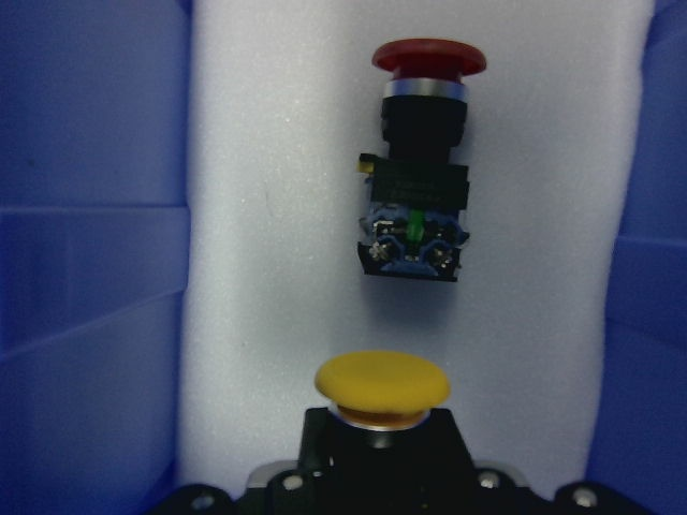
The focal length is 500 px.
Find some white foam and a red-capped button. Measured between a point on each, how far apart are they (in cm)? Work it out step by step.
White foam: at (287, 96), depth ≈ 19.3 cm
Red-capped button: at (444, 59), depth ≈ 15.8 cm
Difference in the image plane ≈ 5.4 cm
Depth difference = 19.3 − 15.8 = 3.5 cm
Straight-line distance = √(difference in the image plane² + depth difference²) = √(5.4² + 3.5²) = 6.4 cm
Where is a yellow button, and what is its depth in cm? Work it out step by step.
Position in the image: (370, 381)
Edges: (315, 378), (448, 385)
Span in the image = √((448 − 315)² + (385 − 378)²) = 133 px
Real span ≈ 3.8 cm
Distance from the camera = focal length × real span / span in the image = 500 × 3.8 / 133 = 14.3 cm
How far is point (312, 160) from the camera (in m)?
0.20
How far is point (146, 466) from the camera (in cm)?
17.8
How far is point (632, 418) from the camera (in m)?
0.18
